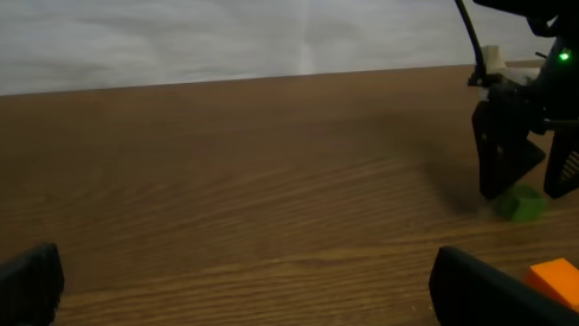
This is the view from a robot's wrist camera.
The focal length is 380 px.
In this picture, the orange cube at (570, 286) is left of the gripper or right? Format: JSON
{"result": "right"}
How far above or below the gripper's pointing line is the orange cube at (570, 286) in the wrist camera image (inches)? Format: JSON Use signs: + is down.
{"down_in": 4.1}
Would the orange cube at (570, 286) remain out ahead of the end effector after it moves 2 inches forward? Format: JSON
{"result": true}
